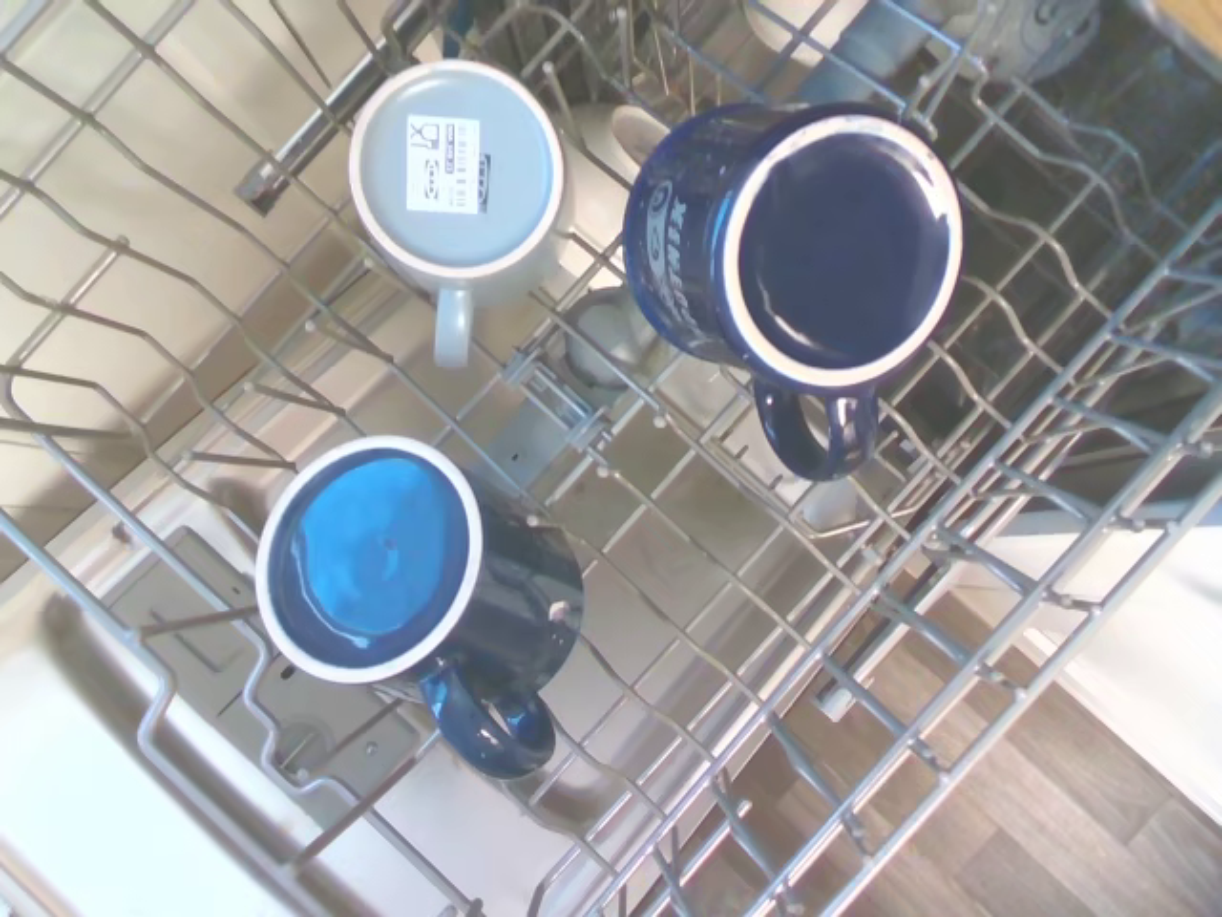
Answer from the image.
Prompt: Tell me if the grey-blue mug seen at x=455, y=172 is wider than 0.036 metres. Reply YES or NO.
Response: YES.

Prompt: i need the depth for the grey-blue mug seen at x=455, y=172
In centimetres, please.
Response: The grey-blue mug seen at x=455, y=172 sits 41.1 centimetres from the camera.

